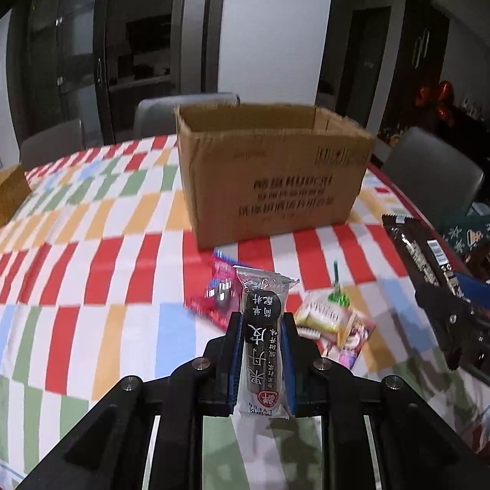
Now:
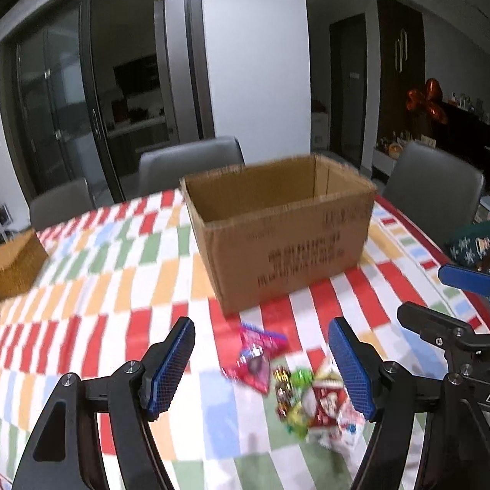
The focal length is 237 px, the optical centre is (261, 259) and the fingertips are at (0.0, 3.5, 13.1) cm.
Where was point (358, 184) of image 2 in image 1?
[356, 134]
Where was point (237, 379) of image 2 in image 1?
[201, 314]
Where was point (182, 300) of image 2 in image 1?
[156, 231]
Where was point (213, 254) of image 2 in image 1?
[195, 167]
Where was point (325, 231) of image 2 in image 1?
[317, 169]
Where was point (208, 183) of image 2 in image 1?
[202, 112]
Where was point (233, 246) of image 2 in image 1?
[218, 162]
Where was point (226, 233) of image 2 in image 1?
[213, 144]
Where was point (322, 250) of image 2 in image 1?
[311, 191]
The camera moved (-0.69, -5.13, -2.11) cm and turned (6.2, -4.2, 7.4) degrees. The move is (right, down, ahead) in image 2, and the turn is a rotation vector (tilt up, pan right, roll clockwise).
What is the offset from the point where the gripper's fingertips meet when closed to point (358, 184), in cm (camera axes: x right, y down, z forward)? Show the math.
In image 1: (356, 134)
Lens distortion: too large to triangulate
Estimated depth ≈ 31.0 cm
Right of the camera ≈ 14.0 cm
Down from the camera ≈ -10.8 cm
Offset = (right, down, depth) − fingertips = (14.0, -10.8, 31.0) − (0.0, 3.5, 13.1) = (14.0, -14.3, 17.9) cm
Would closing now pinch that exact spot? no
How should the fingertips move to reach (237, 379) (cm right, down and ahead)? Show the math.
In image 1: (201, 314)
Lens distortion: too large to triangulate
Estimated depth ≈ 23.9 cm
Right of the camera ≈ -2.7 cm
Down from the camera ≈ 13.3 cm
Offset = (right, down, depth) − fingertips = (-2.7, 13.3, 23.9) − (0.0, 3.5, 13.1) = (-2.7, 9.8, 10.8) cm
Would closing now pinch that exact spot? no
